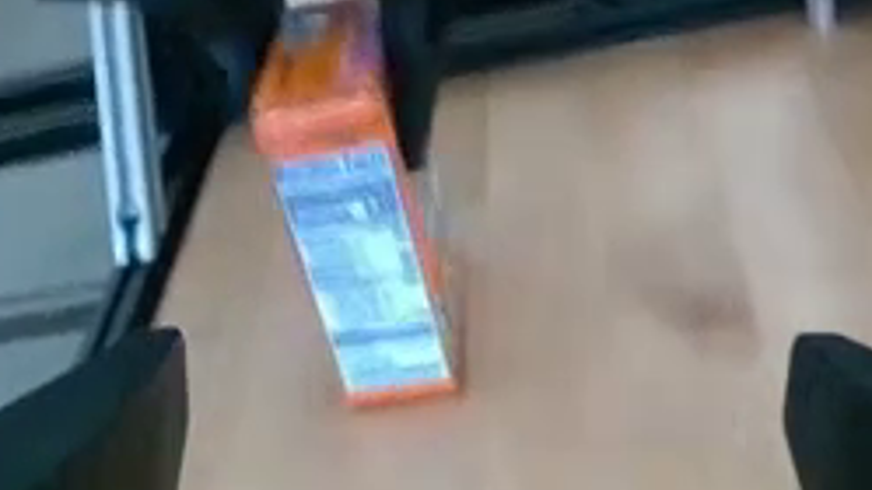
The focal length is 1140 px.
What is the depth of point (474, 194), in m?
0.486
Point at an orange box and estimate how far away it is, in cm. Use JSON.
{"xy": [320, 113], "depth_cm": 32.2}
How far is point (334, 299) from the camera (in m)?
0.350
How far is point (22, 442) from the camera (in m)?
0.080
